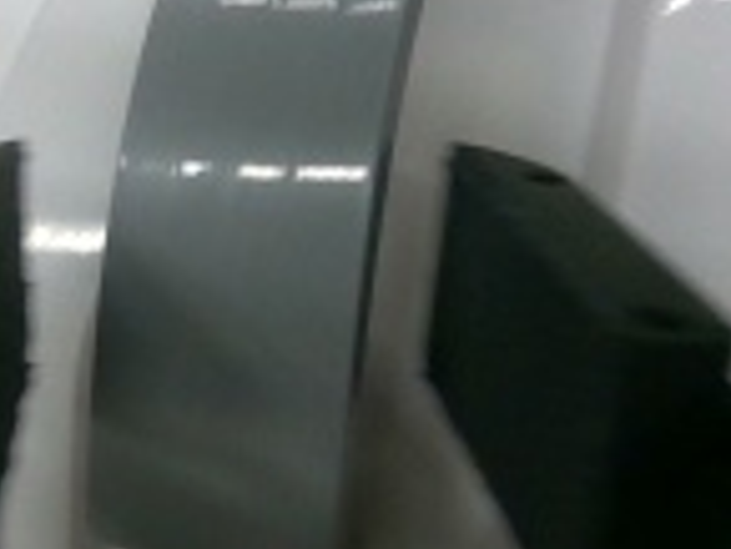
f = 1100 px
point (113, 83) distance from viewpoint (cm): 15
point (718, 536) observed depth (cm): 8
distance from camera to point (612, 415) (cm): 8
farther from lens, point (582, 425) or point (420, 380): point (420, 380)
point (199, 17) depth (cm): 9
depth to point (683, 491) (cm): 8
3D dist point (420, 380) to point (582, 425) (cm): 3
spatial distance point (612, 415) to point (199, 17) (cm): 5
